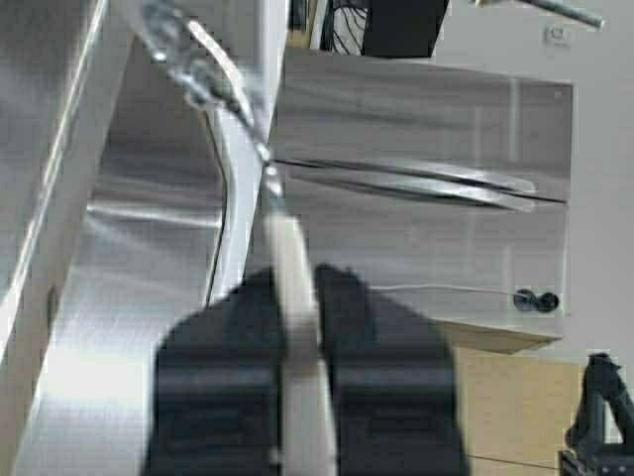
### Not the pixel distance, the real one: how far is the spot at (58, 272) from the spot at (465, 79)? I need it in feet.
5.2

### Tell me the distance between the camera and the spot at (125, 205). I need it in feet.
1.9

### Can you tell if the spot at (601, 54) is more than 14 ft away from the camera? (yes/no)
no

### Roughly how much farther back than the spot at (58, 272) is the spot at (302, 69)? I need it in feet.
4.8

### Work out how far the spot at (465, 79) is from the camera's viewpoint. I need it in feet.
5.6

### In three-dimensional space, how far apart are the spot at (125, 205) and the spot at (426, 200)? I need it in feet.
3.6

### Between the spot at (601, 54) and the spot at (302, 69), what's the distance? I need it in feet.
3.3

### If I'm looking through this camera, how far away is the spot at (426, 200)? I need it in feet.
5.2

